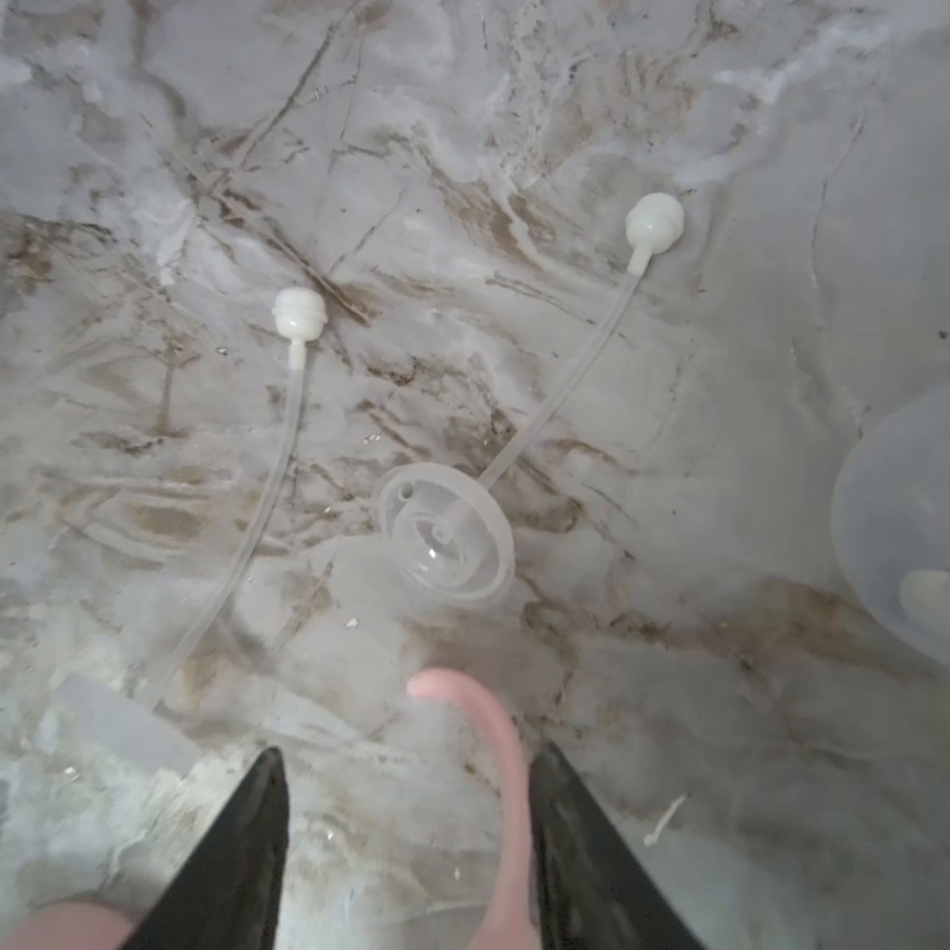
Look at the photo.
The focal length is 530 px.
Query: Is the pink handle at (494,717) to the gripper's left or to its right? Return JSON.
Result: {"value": "right"}
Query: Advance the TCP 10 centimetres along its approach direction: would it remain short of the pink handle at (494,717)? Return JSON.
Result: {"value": false}
